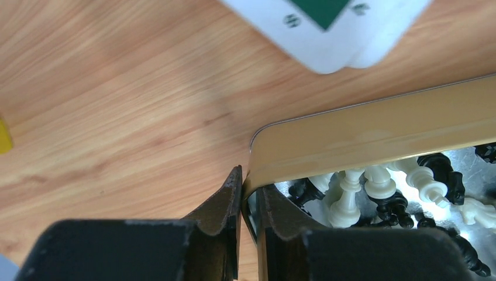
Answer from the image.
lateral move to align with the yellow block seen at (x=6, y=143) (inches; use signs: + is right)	-7
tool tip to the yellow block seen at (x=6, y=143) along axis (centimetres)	3
